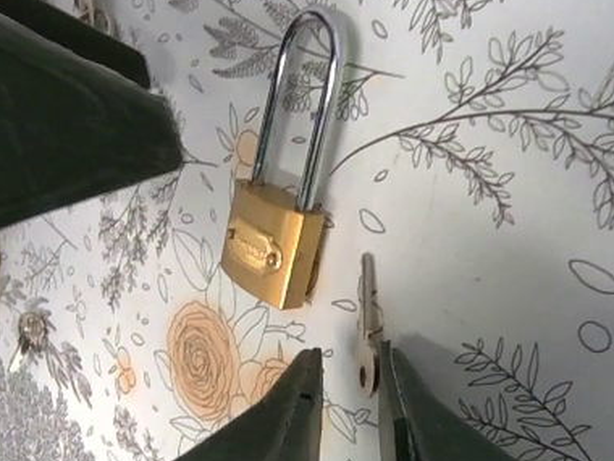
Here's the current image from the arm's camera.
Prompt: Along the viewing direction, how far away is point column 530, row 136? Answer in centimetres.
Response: About 12.4 centimeters

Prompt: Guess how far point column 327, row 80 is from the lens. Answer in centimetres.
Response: About 15.6 centimeters

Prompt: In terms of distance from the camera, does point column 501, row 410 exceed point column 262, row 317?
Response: No

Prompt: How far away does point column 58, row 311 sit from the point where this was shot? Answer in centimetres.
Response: About 28.5 centimeters

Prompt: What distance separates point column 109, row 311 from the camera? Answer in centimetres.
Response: About 25.2 centimeters

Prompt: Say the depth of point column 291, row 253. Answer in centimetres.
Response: About 15.8 centimeters

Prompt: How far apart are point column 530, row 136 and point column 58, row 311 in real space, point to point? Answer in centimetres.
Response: About 22.8 centimeters

